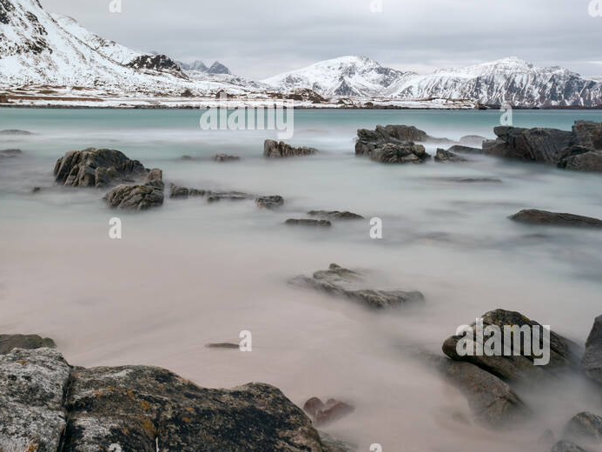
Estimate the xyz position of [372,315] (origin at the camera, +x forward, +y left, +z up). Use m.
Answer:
(9.01, -1.11, -1.41)

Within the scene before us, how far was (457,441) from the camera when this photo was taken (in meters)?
5.86

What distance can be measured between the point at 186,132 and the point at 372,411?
175ft

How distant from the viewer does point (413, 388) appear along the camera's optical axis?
22.5 ft

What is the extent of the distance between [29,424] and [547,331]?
6656mm

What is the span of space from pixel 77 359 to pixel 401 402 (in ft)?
13.8

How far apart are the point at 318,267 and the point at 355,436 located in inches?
234

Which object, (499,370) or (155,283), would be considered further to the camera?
(155,283)

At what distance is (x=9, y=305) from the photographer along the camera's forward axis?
28.2 ft

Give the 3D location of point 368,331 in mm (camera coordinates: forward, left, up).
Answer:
(8457, -986, -1561)

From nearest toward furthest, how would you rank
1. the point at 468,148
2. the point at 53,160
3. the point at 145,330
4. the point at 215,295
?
the point at 145,330 → the point at 215,295 → the point at 53,160 → the point at 468,148

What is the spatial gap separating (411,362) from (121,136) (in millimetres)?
47828

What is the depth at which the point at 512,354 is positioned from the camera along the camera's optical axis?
283 inches

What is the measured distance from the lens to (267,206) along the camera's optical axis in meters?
17.8

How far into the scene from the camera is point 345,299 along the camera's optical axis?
31.5ft

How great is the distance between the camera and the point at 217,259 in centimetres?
1193

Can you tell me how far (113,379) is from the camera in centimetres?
432

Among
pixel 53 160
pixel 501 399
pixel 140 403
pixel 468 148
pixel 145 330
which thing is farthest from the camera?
pixel 468 148

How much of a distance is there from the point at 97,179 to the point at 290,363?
50.0 ft

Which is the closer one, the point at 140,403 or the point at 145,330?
the point at 140,403

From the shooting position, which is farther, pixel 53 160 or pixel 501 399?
pixel 53 160

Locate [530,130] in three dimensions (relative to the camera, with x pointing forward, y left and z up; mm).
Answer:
(34965, -14591, 6306)

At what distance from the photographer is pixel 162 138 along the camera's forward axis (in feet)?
156
